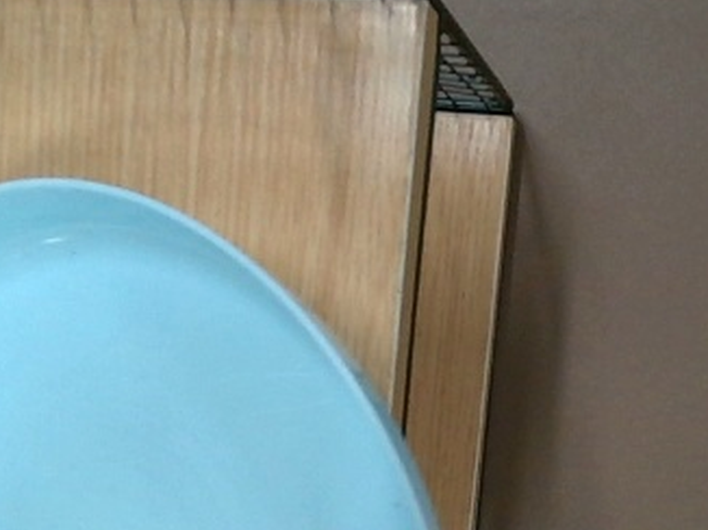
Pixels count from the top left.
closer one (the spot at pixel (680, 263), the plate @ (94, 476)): The plate @ (94, 476).
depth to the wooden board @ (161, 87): 8.1 in.
